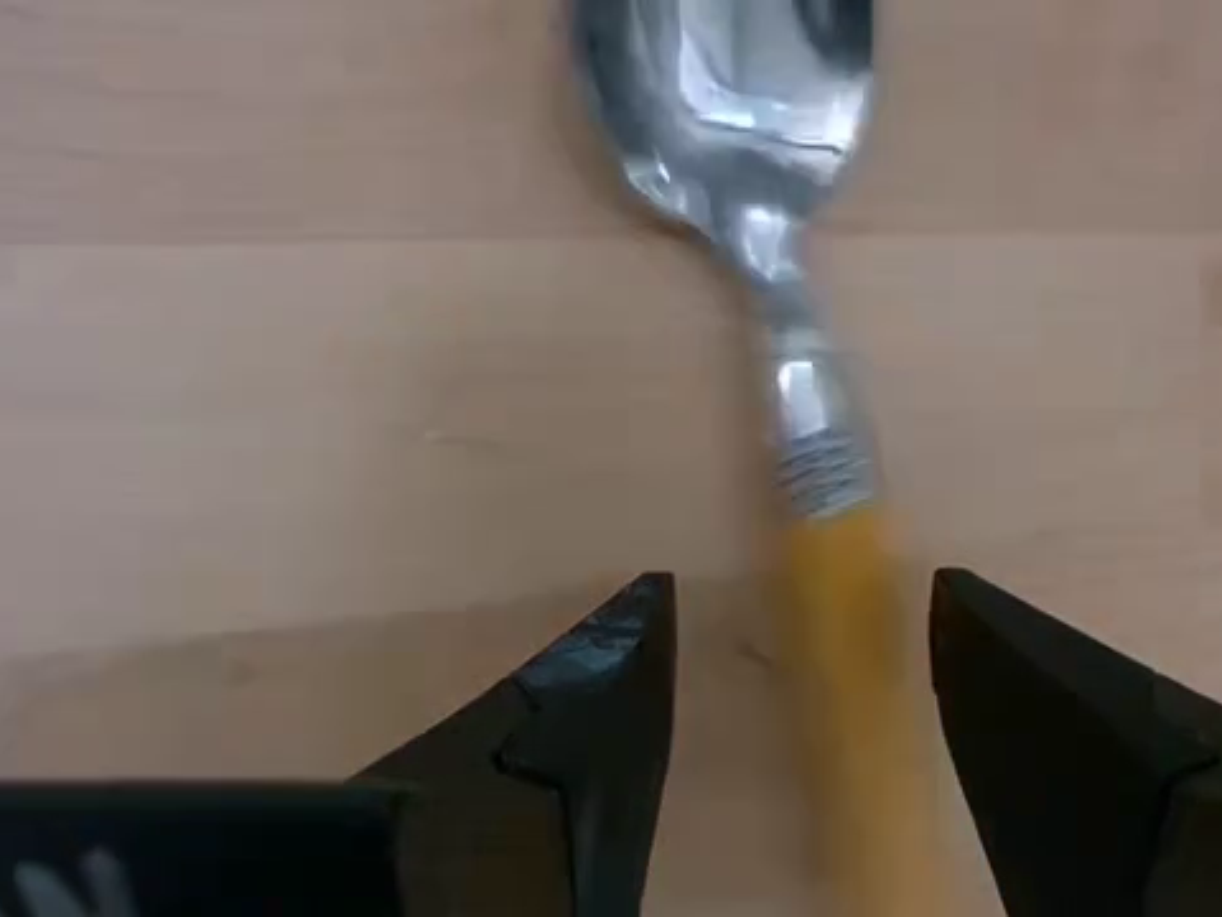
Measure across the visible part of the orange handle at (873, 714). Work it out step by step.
Real size ~ 1.6 cm
Edges: (806, 724), (914, 708)
Apparent size = sqrt((914 - 806)**2 + (724 - 708)**2) = 109 px
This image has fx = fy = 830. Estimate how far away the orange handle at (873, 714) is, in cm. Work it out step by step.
Depth = focal length * real size / apparent size = 830 * 1.6 / 109 = 12.2 cm
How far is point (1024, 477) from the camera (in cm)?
12.1
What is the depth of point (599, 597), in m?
0.107
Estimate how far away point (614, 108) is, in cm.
9.8
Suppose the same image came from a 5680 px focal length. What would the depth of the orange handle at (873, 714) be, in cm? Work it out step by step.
Depth = focal length * real size / apparent size = 5680 * 1.6 / 109 = 83.4 cm
